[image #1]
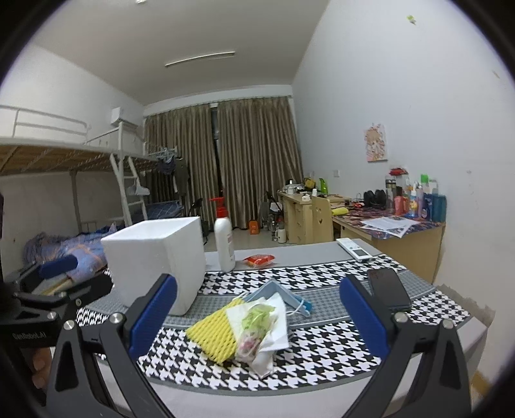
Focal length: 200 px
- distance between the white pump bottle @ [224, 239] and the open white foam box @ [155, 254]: 8.4 inches.
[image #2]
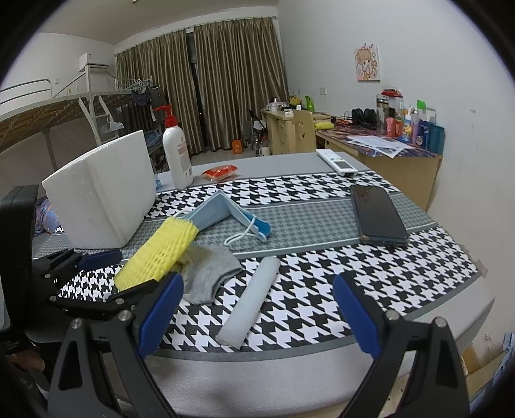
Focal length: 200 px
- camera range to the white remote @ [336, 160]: 17.3 inches.
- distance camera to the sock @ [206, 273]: 7.9 inches.
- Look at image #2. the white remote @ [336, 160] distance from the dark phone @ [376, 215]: 9.1 inches.
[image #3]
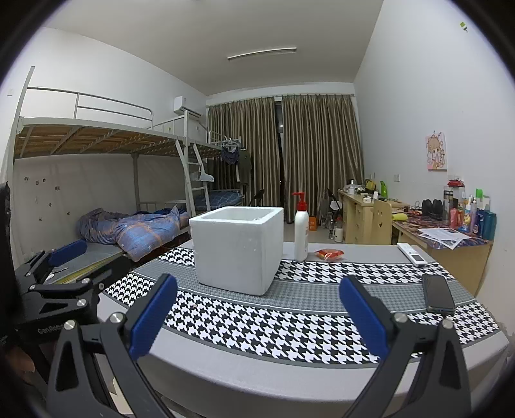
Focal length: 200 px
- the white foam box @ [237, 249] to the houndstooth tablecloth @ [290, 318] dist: 6.4 inches.
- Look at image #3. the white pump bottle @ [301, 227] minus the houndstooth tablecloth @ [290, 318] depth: 8.4 inches.
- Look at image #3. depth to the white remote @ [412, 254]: 18.3 inches.
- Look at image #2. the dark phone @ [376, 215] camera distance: 9.9 inches.
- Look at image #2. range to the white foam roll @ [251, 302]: 6.6 inches.
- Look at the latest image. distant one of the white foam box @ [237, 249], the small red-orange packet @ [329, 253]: The small red-orange packet.
